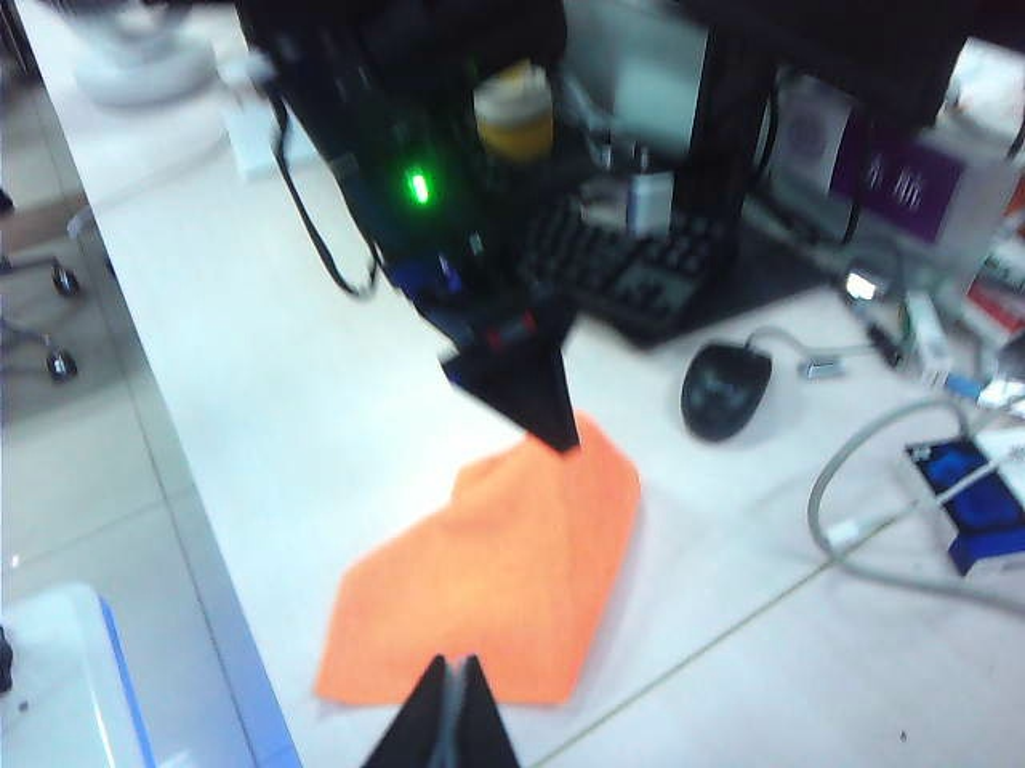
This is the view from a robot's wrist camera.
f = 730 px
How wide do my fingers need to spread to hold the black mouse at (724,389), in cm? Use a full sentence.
To fit around the black mouse at (724,389), the fingers should spread 6.0 cm.
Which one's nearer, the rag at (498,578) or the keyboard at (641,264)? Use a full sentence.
Between the rag at (498,578) and the keyboard at (641,264), the one that comes first in depth is the rag.
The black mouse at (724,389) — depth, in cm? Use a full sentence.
The camera sees the black mouse at (724,389) at a depth of 56.0 cm.
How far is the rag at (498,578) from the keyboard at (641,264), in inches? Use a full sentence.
The distance of the rag at (498,578) from the keyboard at (641,264) is about 12.5 in.
